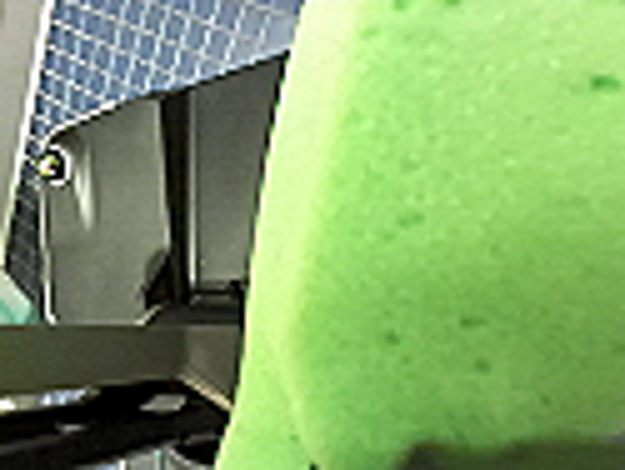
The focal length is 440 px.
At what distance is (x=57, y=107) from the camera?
947mm

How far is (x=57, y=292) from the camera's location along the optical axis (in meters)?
0.577

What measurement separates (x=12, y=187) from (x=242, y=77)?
0.839 meters

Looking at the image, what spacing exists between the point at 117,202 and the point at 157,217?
72 millimetres

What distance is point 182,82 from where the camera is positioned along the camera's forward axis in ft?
2.657

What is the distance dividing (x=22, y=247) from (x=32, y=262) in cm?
5.0

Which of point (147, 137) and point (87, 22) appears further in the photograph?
point (87, 22)

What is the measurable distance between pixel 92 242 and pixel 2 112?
2.051 feet

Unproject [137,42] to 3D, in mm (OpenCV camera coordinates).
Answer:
(-342, -376, 836)

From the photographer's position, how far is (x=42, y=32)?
3.041 feet

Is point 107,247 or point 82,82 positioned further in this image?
point 82,82

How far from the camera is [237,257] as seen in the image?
0.490m

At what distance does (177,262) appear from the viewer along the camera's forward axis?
497mm

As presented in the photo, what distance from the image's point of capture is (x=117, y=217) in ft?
1.737

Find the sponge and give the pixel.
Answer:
(482, 227)

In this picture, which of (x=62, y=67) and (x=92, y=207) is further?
(x=62, y=67)

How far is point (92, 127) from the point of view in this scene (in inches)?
21.47

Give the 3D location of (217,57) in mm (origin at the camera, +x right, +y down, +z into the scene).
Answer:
(-170, -317, 773)

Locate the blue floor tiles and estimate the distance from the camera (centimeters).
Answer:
(142, 52), 83.6 centimeters
